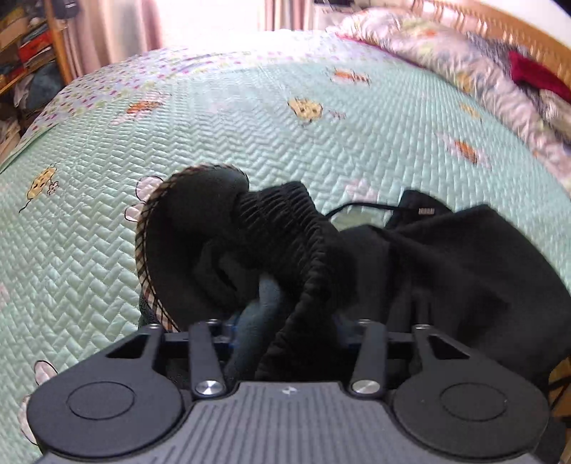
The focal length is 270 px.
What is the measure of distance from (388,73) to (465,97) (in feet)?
1.05

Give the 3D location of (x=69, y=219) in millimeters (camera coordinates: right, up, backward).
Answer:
(-339, 44, -307)

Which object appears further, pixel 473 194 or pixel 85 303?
pixel 473 194

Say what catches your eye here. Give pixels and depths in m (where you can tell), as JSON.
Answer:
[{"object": "bed", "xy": [143, 150], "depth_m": 0.405}, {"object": "black trousers", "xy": [278, 228]}]

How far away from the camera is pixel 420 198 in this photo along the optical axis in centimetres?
33.3

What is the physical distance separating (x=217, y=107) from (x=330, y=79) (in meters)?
0.35

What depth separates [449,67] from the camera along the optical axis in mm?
747

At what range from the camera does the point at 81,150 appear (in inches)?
16.35

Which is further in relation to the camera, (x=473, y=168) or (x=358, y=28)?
(x=358, y=28)

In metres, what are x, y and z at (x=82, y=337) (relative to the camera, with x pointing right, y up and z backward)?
(-0.227, -0.098, -0.216)

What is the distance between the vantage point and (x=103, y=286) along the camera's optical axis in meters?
0.26

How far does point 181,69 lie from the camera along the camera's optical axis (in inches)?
28.15

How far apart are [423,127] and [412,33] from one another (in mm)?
912

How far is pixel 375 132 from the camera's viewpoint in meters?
0.46

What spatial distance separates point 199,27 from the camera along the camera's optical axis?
1555 mm

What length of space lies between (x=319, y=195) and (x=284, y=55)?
778mm

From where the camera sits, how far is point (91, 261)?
272mm

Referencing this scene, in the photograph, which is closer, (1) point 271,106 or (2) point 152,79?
(1) point 271,106
